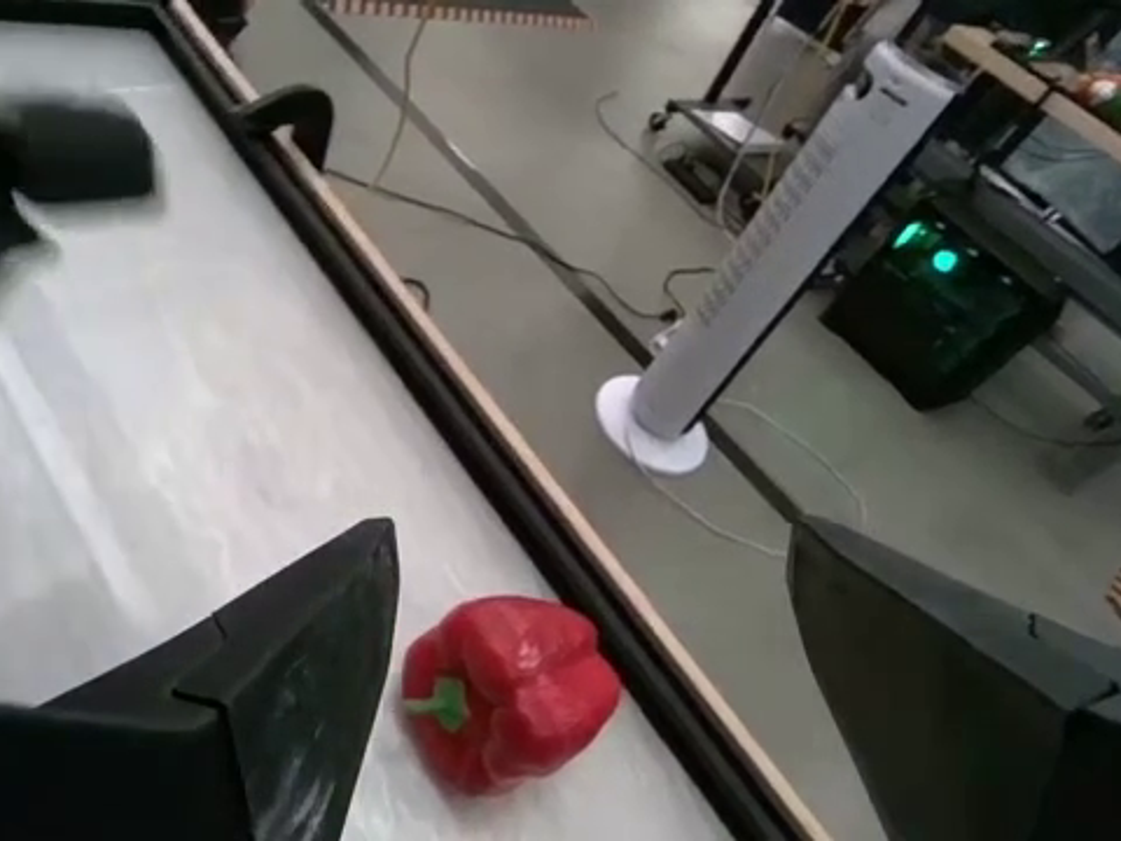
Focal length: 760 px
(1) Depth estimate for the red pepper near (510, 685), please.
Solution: Approx. 0.276 m
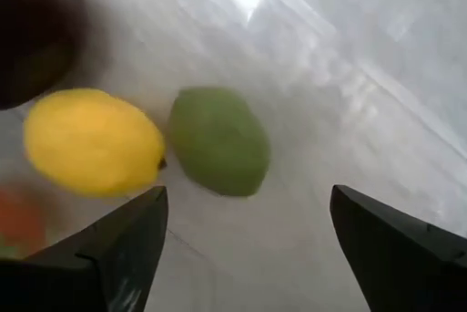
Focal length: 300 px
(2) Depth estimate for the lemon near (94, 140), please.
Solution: Approx. 0.121 m
